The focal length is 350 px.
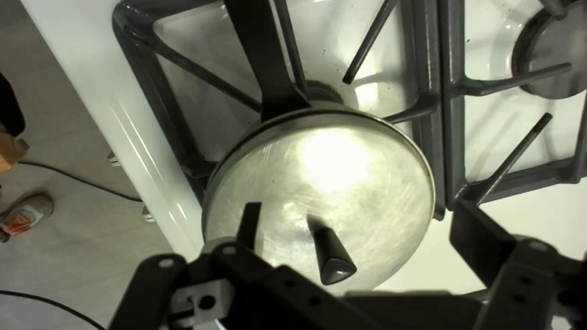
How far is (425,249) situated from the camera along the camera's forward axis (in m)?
0.405

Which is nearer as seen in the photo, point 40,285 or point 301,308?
point 301,308

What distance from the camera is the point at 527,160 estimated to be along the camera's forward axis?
361 millimetres

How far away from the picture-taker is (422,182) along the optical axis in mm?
205

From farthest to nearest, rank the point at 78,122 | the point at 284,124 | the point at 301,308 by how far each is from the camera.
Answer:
1. the point at 78,122
2. the point at 284,124
3. the point at 301,308

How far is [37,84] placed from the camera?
3.829 feet

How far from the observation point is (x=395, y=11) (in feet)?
0.886

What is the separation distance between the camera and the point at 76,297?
5.381 feet

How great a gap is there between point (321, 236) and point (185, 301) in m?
0.106

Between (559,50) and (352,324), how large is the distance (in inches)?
12.69

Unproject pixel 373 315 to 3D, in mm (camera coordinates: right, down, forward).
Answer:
(20, 37, 86)

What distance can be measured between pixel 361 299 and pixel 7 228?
1641 mm

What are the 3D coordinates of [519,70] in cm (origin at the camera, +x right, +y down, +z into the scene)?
(19.5, -8.1, 30.5)

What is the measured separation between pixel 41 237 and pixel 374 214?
5.551 feet

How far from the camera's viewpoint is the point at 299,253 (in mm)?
216

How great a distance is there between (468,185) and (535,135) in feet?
0.230

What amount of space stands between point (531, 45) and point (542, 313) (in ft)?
0.924

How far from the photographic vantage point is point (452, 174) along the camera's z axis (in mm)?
326

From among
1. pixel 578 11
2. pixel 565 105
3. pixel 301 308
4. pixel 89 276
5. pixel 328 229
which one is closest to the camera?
pixel 301 308

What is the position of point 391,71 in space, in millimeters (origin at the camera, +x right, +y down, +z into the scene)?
(82, -78, 295)

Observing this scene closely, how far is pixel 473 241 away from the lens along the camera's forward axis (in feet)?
0.458

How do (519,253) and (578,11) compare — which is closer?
(519,253)

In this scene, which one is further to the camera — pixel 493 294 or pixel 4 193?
pixel 4 193
